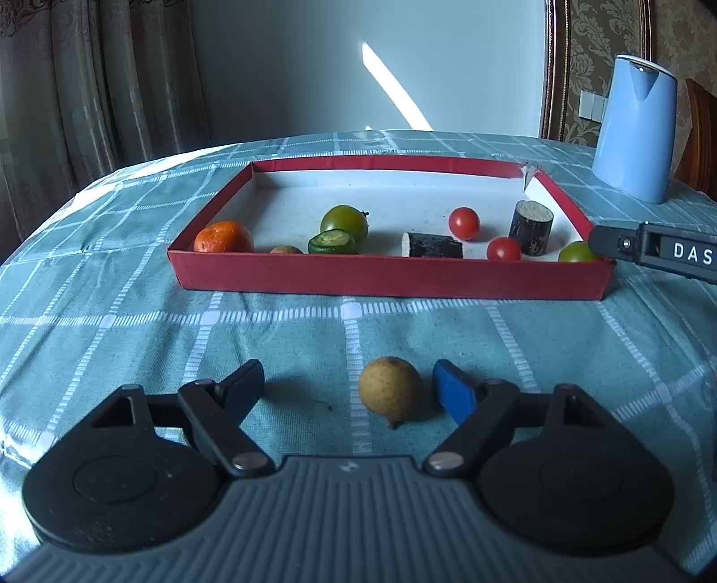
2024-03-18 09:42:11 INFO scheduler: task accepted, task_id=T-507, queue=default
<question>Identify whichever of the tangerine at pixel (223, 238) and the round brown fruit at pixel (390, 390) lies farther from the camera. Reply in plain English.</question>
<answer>the tangerine</answer>
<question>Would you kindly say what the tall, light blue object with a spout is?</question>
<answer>It is a jug or kettle.</answer>
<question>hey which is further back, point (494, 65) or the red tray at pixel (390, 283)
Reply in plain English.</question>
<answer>Point (494, 65) lies farther out.</answer>
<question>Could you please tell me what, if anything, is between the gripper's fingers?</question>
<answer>A small, round, brown fruit is between the gripper's fingers.</answer>
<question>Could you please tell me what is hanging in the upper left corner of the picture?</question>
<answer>It is a curtain.</answer>
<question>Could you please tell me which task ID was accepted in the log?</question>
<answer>T-507</answer>
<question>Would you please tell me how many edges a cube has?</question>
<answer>Twelve edges</answer>
